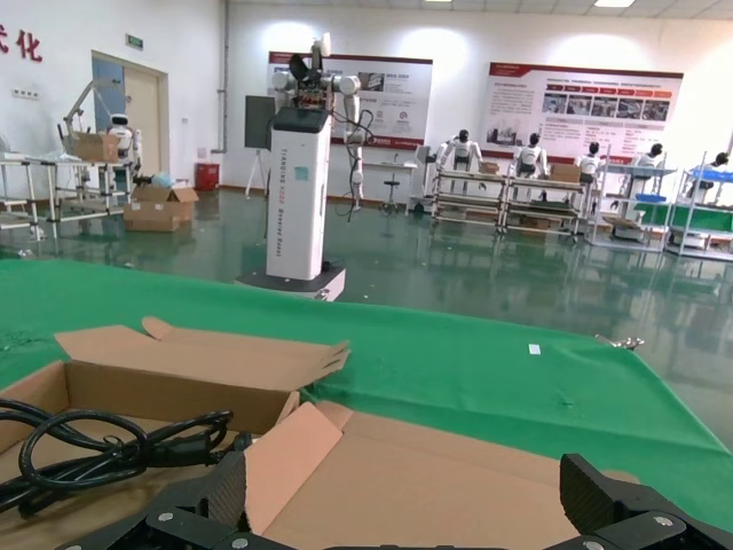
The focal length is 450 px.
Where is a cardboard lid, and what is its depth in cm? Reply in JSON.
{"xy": [235, 360], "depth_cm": 55.1}
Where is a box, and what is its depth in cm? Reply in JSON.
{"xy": [93, 148], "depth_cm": 461.6}
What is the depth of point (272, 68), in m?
6.529
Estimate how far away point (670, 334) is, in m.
3.039
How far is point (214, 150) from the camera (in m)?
6.996
